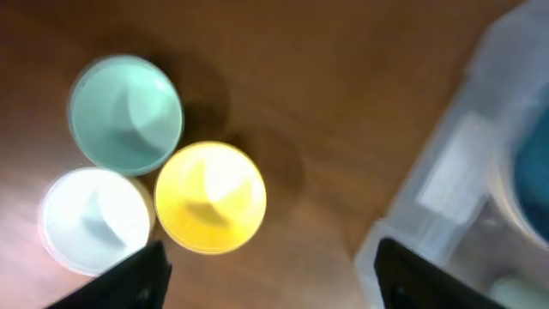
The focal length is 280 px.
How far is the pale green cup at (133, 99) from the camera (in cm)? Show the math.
Real span ≈ 12.4 cm
Edge pixels: (100, 165), (151, 64)
Apparent span = √((151 - 100)² + (165 - 64)²) = 113 px
Distance from the camera = focal length × real span / apparent span = 280 × 12.4 / 113 = 30.7 cm
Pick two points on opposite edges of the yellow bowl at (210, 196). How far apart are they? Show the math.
Real span ≈ 12.0 cm
Edge pixels: (155, 197), (265, 197)
Apparent span = 265 - 155 = 110 px
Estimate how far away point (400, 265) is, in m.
0.078
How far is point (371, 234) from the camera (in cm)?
34.9
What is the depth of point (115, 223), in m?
0.349
